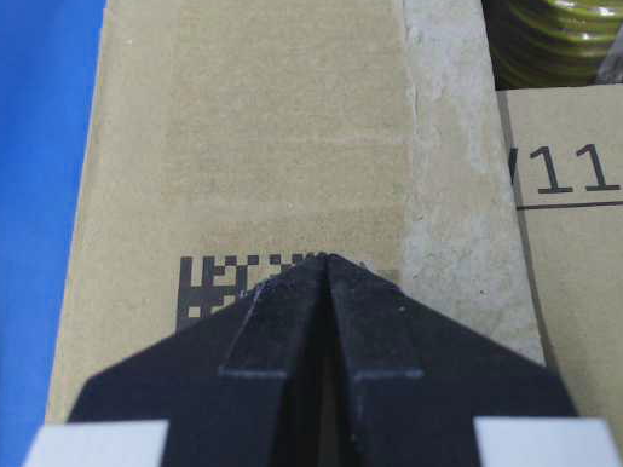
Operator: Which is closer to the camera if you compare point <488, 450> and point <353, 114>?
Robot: Point <488, 450>.
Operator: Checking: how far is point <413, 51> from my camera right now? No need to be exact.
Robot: 18 cm.
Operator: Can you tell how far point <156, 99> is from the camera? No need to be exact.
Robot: 18 cm.
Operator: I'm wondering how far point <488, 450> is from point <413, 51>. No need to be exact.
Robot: 12 cm.
